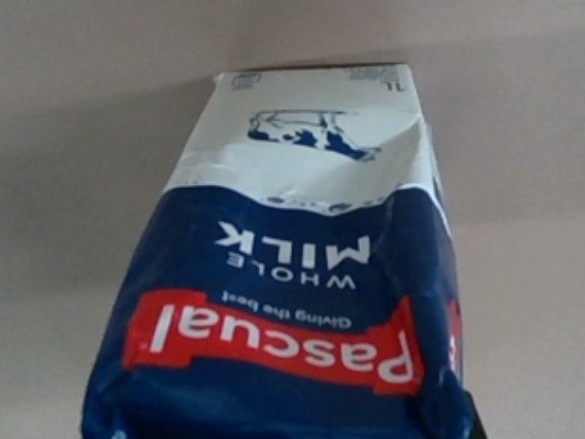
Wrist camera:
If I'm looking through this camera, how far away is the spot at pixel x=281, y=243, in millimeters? About 168 millimeters
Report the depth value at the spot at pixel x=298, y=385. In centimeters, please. About 12.7 centimeters
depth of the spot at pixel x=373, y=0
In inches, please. About 10.1 inches
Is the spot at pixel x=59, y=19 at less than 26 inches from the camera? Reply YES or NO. YES
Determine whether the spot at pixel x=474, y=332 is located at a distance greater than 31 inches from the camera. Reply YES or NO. NO
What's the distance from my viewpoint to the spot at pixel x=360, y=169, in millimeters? About 206 millimeters
